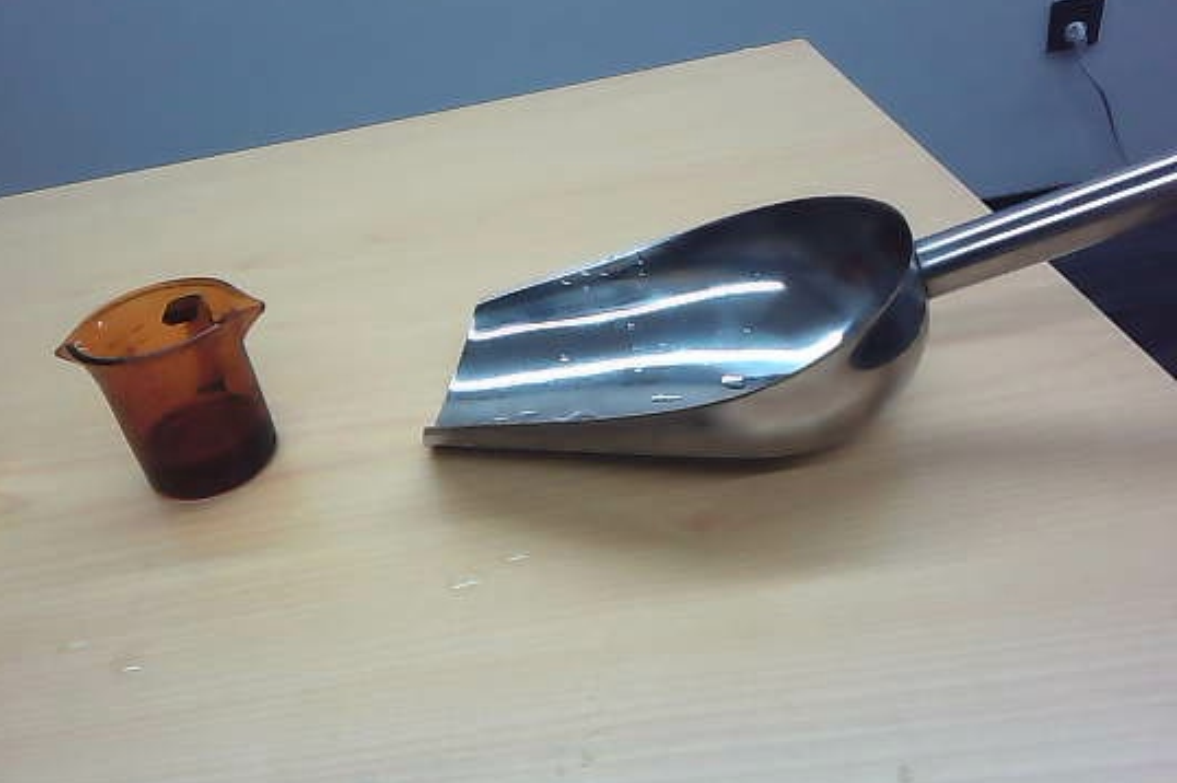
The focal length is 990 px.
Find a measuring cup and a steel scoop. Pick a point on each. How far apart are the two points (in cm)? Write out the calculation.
Measuring cup: pixel (162, 351), depth ≈ 32.4 cm
Steel scoop: pixel (755, 333), depth ≈ 33.6 cm
Difference in the image plane ≈ 19.6 cm
Depth difference = 33.6 - 32.4 = 1.2 cm
Total distance = √(difference in the image plane² + depth difference²) = √(19.6² + 1.2²) = 19.6 cm
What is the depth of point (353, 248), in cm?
51.7
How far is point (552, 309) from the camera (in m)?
0.372
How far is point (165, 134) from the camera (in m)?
1.746
